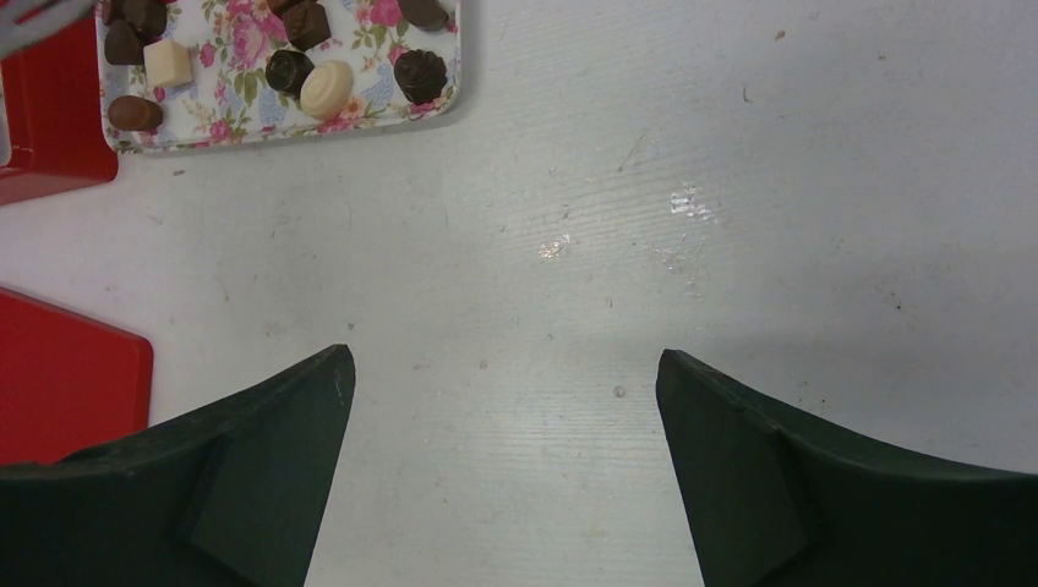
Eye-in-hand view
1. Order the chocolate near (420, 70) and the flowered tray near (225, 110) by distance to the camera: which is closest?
the chocolate
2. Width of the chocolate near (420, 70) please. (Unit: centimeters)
roughly 2.8 centimeters
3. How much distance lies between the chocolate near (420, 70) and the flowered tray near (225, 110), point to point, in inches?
roughly 6.3 inches
